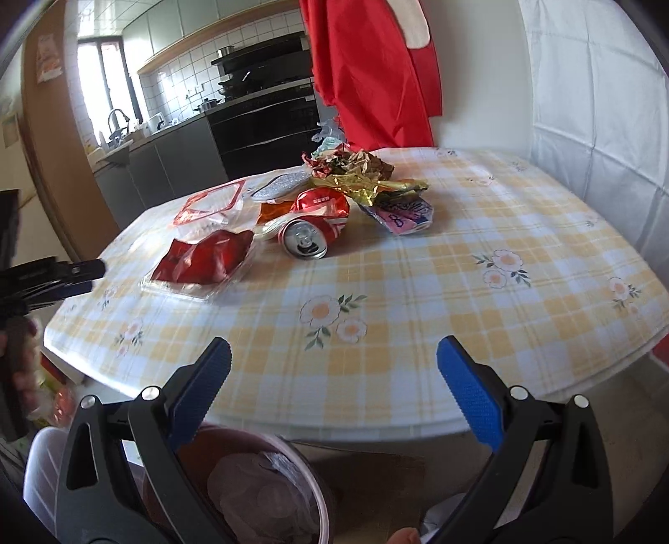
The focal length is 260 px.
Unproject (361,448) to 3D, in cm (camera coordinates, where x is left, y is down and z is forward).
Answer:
(-1.9, 13.2, 15.5)

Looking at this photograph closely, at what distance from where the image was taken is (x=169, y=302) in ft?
0.98

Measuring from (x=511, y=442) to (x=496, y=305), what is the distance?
19.6cm

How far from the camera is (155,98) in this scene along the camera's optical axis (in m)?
1.89

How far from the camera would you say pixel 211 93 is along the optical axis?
1976mm

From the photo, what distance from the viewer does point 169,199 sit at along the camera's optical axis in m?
1.68

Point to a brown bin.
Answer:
(259, 481)

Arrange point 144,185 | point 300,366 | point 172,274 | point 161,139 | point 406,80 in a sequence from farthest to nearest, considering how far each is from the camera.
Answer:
point 161,139 → point 144,185 → point 406,80 → point 172,274 → point 300,366

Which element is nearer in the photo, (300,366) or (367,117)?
(300,366)

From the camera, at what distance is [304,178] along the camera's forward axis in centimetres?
47.8

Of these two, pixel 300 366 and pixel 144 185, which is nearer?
pixel 300 366

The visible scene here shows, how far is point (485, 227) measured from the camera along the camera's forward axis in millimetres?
300

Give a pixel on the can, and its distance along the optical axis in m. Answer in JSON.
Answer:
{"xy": [310, 234], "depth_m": 0.287}

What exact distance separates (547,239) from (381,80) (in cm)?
47.3

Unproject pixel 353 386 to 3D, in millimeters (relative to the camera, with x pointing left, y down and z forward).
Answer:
(-14, 90, 181)

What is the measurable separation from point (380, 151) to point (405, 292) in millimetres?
464

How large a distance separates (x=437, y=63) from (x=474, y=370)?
0.60 metres

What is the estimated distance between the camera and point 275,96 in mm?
1622

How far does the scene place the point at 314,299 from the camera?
26.0cm
